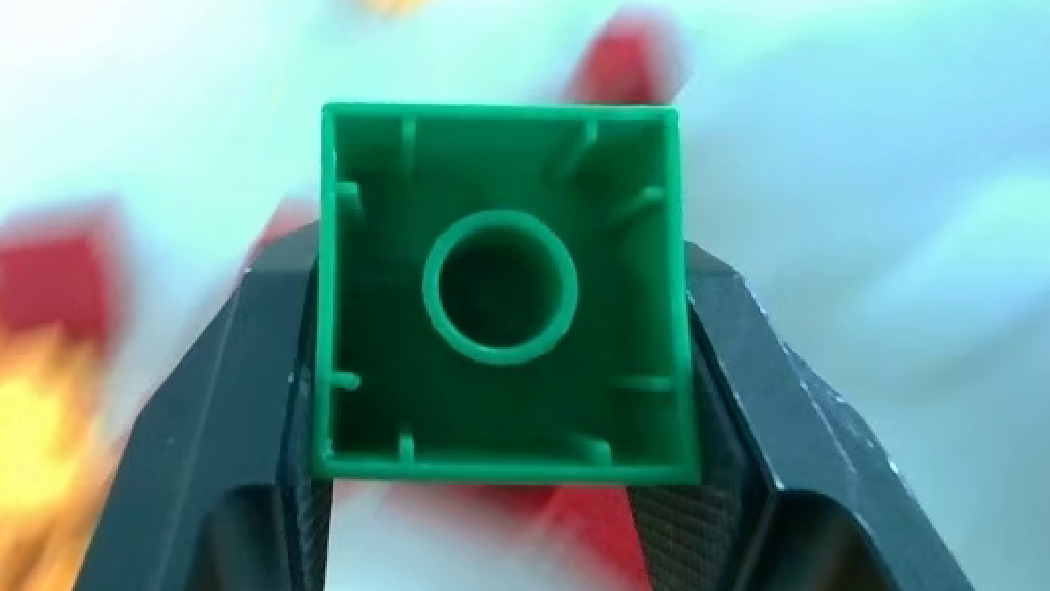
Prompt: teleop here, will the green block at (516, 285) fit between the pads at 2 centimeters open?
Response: no

